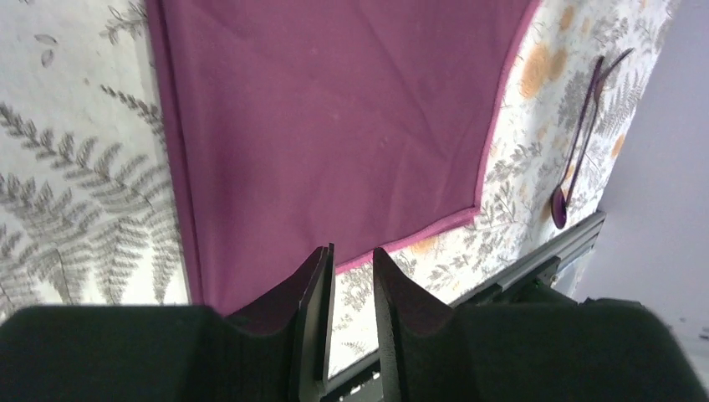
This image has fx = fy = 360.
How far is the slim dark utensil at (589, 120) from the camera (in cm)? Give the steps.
True size ≈ 19.4 cm
Opposite edges: (552, 216), (612, 62)
Size in pixels = sqrt((612 - 552)^2 + (216 - 62)^2) = 165 px
Distance from the camera = focal length * true size / size in pixels = 360 * 19.4 / 165 = 42.3 cm
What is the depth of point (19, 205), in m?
0.124
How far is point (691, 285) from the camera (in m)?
0.621
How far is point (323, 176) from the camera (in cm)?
20.1
